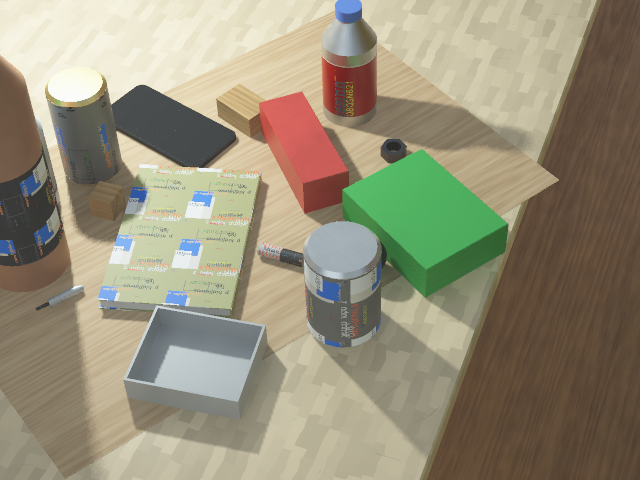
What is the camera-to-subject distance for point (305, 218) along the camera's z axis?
1331 mm

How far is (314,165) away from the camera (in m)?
1.321

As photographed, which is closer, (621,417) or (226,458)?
(226,458)

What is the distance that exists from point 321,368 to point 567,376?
86.6 cm

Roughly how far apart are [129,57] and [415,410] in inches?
25.02

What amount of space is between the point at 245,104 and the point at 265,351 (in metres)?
0.345

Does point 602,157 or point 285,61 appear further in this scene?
point 602,157

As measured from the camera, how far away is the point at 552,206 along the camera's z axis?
2.219m

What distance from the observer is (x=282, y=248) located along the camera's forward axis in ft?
4.208

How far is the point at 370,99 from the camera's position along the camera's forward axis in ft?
4.645

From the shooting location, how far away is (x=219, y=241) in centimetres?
129.1

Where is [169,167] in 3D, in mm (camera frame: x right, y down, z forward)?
(-168, -81, 1372)

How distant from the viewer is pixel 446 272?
4.075 feet

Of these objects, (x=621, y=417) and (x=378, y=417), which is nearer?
(x=378, y=417)

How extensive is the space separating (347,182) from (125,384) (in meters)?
0.337

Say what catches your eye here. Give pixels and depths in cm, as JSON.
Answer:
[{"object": "can", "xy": [84, 125], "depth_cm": 130.8}, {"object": "box", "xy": [426, 221], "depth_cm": 126.2}]

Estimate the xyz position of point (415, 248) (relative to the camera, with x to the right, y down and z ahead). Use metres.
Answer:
(0.096, 0.009, 1.236)

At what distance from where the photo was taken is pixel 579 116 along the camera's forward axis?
238.6 cm
